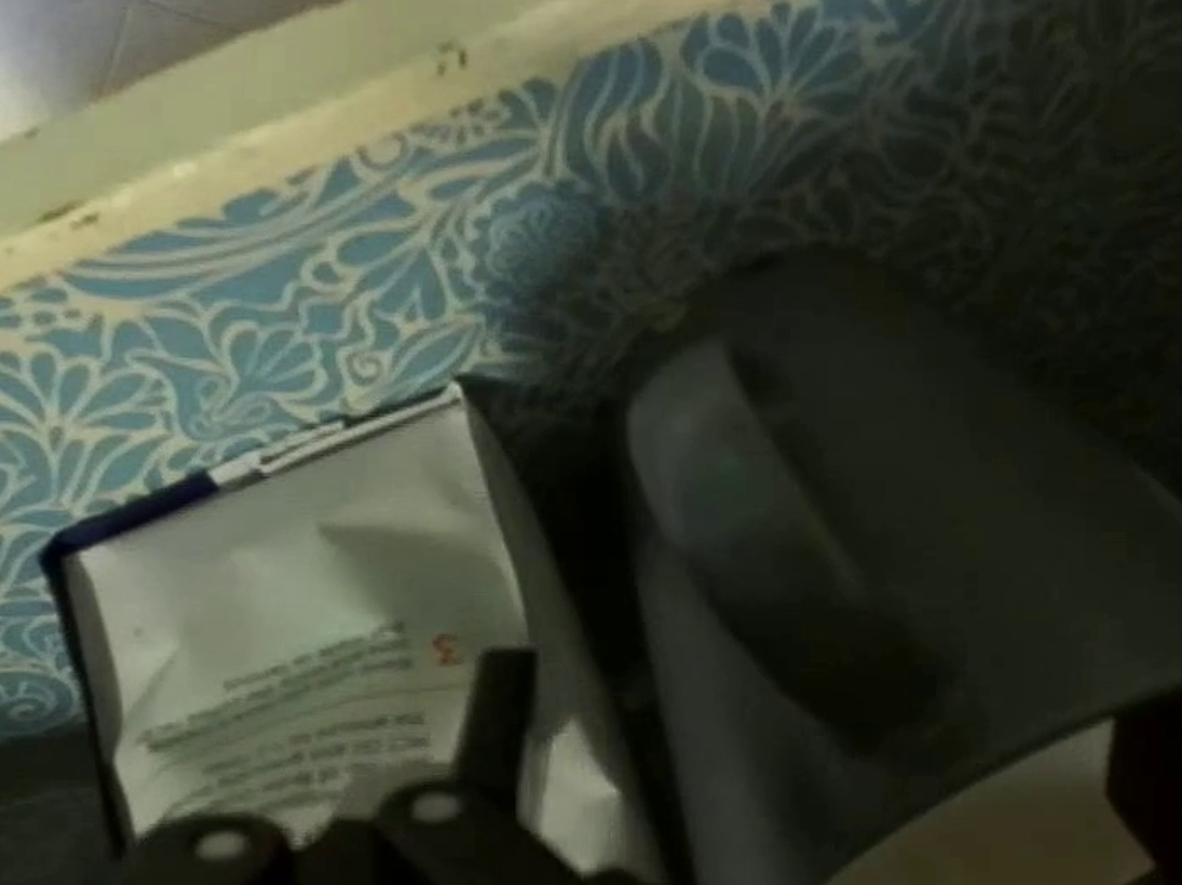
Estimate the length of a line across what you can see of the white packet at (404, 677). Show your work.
Actual size ≈ 6.8 cm
Edges: (110, 771), (576, 623)
Size in pixels = sqrt((576 - 110)^2 + (771 - 623)^2) = 489 px
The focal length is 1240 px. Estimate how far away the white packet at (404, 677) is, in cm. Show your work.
Depth = focal length * actual size / size in pixels = 1240 * 6.8 / 489 = 17.2 cm
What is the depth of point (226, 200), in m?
0.162
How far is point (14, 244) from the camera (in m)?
0.157
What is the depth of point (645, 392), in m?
0.200
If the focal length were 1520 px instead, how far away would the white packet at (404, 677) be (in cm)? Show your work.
Depth = focal length * actual size / size in pixels = 1520 * 6.8 / 489 = 21.1 cm
